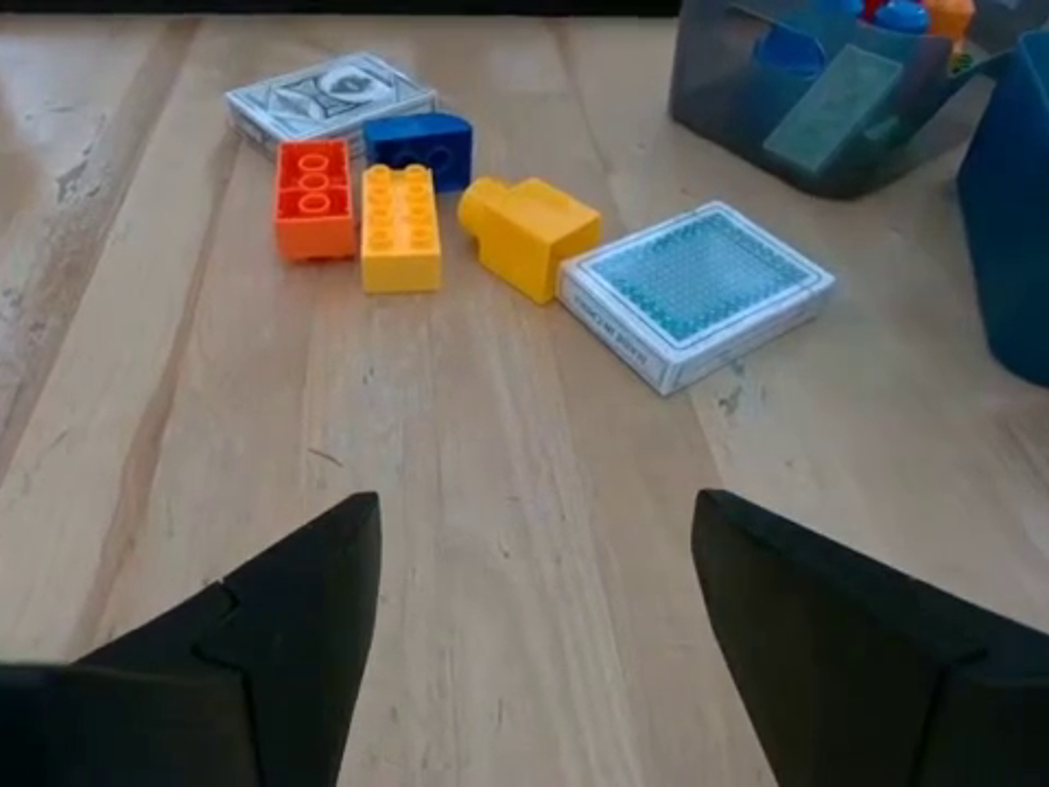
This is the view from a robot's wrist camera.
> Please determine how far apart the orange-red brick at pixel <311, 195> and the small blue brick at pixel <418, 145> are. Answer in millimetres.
58 mm.
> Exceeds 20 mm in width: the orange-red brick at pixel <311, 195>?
Yes.
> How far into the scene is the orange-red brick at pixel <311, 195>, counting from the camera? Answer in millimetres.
303 mm.
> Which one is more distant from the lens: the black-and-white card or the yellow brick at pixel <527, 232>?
The black-and-white card.
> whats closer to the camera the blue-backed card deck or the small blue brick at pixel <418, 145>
The blue-backed card deck.
